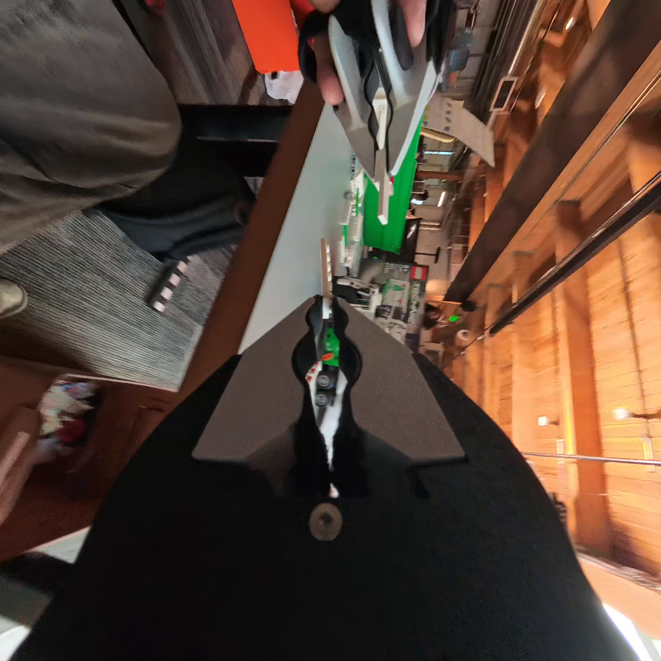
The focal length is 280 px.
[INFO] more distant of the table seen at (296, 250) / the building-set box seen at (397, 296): the building-set box
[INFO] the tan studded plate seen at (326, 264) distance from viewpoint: 14.6cm
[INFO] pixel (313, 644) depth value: 3.7cm
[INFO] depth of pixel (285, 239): 22.5cm
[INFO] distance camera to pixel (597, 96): 304.9cm
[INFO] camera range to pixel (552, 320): 442.3cm
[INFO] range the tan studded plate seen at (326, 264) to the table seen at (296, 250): 12.1cm
